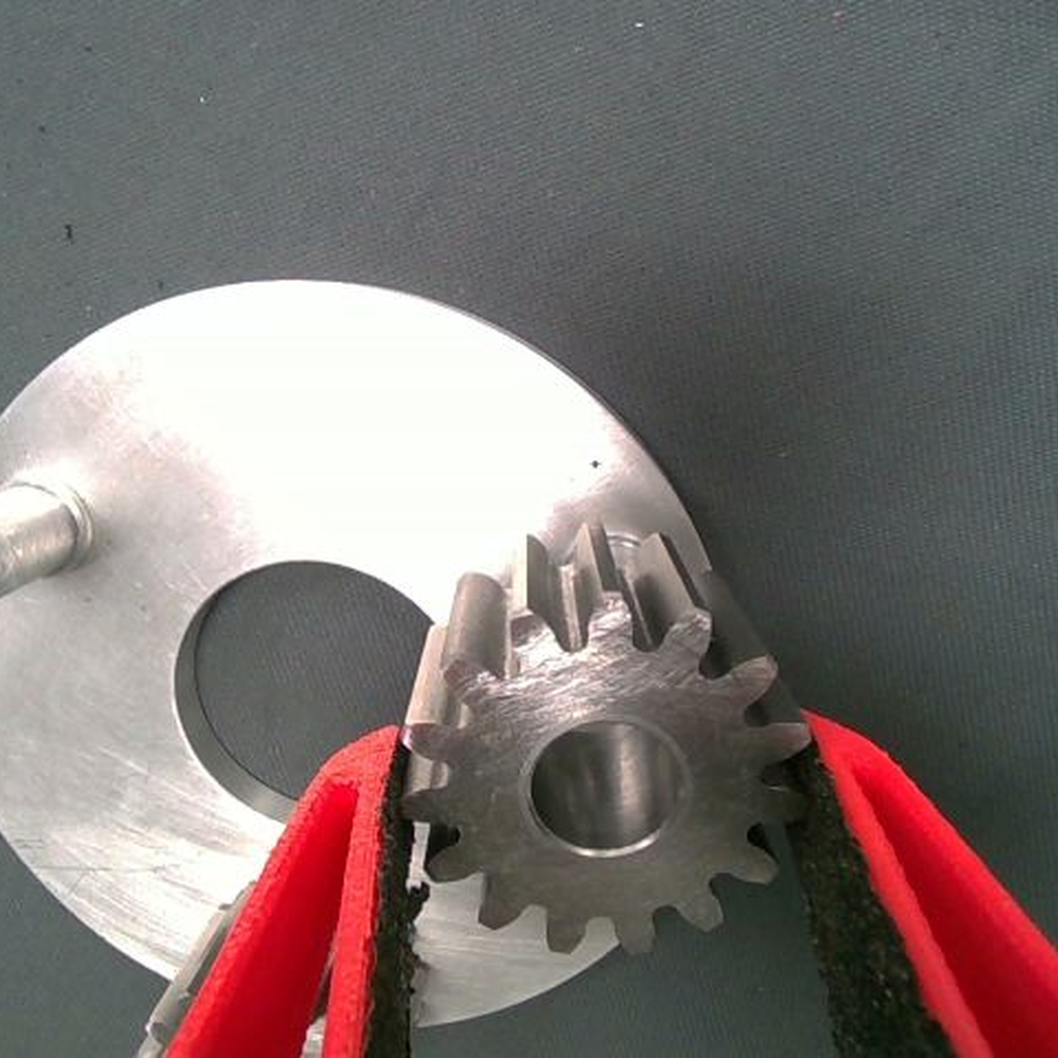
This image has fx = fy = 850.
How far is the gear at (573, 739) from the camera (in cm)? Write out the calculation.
Real span: about 3.8 cm
Endpoints: (406, 734), (803, 746)
Span in pixels = sqrt((803 - 406)^2 + (746 - 734)^2) = 397 px
Depth = focal length * real span / span in pixels = 850 * 3.8 / 397 = 8.1 cm
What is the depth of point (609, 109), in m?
0.121
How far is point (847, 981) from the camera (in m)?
0.074
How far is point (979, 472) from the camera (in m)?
0.131
